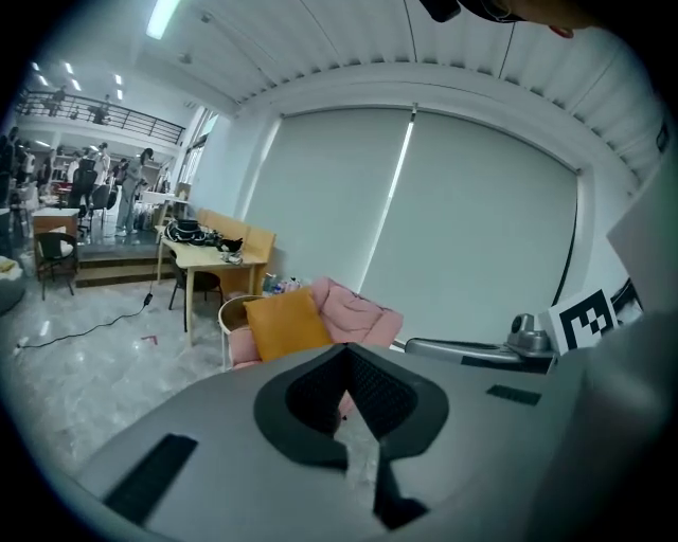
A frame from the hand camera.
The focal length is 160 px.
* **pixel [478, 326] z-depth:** 38 inches
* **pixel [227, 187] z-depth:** 67 inches
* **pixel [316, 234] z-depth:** 58 inches
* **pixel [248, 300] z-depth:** 49 inches
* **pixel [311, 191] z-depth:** 57 inches
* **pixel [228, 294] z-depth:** 54 inches
